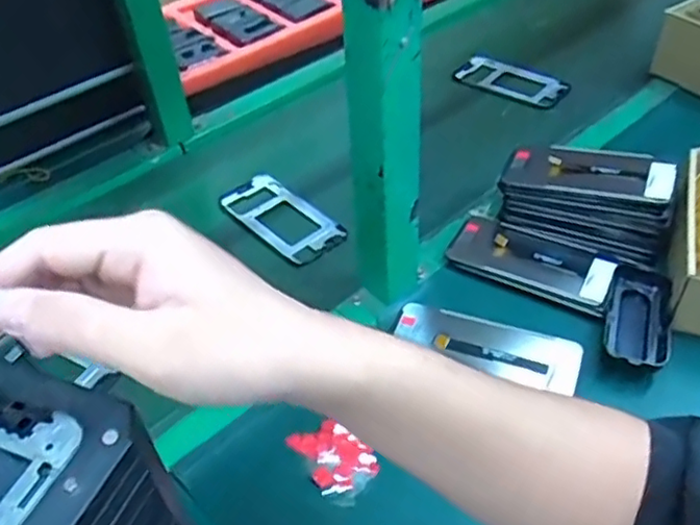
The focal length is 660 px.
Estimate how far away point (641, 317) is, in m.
0.57
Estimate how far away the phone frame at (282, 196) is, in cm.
74.7
